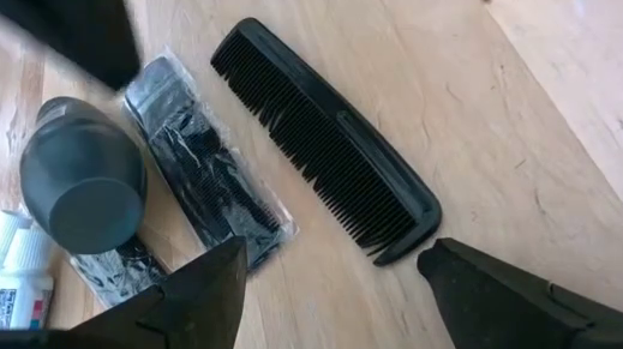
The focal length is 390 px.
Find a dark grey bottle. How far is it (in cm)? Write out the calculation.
Location: (82, 182)
Edges: (37, 221), (125, 133)
Size in the image = sqrt((125 - 37)^2 + (221 - 133)^2) = 124 px
Actual size: about 4.6 cm
Depth = focal length * actual size / size in the image = 390 * 4.6 / 124 = 14.5 cm
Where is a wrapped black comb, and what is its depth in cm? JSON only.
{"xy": [202, 163], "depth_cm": 16.1}
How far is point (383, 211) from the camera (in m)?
0.120
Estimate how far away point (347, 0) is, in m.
0.154
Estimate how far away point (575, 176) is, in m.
0.101
